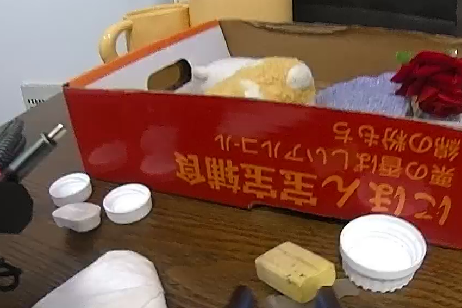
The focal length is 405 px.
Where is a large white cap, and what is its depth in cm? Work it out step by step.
Pixel: (384, 251)
Opposite edges: (339, 253), (426, 253)
Size in pixels = 426 - 339 = 87 px
Actual size ≈ 4.0 cm
Distance from the camera = focal length × actual size / size in pixels = 405 × 4.0 / 87 = 18.6 cm
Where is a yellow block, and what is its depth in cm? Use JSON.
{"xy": [294, 270], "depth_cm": 17.0}
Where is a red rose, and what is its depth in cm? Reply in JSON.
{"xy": [440, 78], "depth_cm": 21.0}
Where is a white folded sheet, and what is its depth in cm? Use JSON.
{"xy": [92, 297], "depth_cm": 16.1}
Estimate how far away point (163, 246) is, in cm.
20.8
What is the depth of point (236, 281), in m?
0.186
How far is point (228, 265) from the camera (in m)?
0.196
